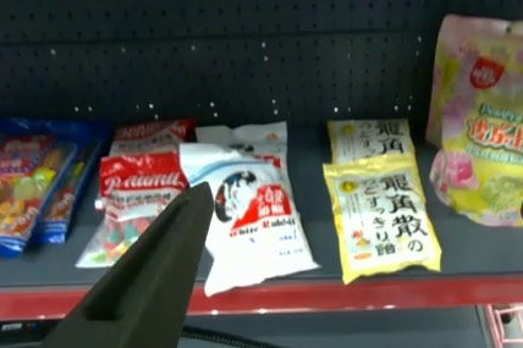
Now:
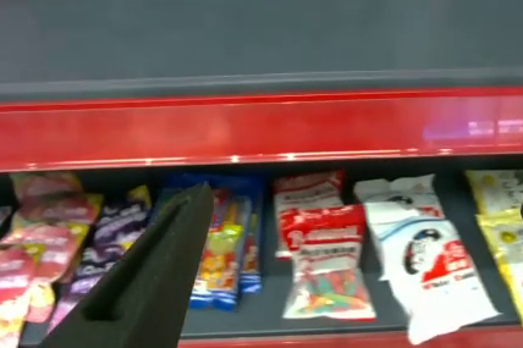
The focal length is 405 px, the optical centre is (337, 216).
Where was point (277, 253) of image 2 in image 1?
[96, 202]
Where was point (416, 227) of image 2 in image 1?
[229, 170]
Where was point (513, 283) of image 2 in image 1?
[343, 235]
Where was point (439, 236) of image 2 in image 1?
[254, 179]
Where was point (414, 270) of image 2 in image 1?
[227, 217]
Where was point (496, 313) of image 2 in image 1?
[314, 265]
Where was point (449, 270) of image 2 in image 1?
[259, 216]
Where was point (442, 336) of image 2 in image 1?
[244, 290]
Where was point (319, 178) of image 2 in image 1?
[159, 126]
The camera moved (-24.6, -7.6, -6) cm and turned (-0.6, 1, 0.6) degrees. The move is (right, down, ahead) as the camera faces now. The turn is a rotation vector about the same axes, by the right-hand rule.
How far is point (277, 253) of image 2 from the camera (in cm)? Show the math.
In image 1: (96, 202)
Lens distortion: small
Without the rotation = (96, 202) rotated by (0.6, -1, -0.6) degrees = (86, 200)
Disparity in x = 86 - 277 = -191 px
Pixels from centre = 86 - 337 = -251 px
Depth = (focal length * move right - pixels from centre * move ahead) / disparity = (405 * (-24.6) - (-251) * (-6)) / (-191) = (-9963 - 1506) / (-191) = -11469 / (-191) = 60.0 cm
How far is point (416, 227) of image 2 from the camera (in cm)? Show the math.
In image 1: (229, 170)
Lens distortion: small
Without the rotation = (229, 170) rotated by (0.6, -1, -0.6) degrees = (221, 167)
Disparity in x = 221 - 416 = -195 px
Pixels from centre = 221 - 337 = -116 px
Depth = (focal length * move right - pixels from centre * move ahead) / disparity = (405 * (-24.6) - (-116) * (-6)) / (-195) = (-9963 - 696) / (-195) = -10659 / (-195) = 54.7 cm
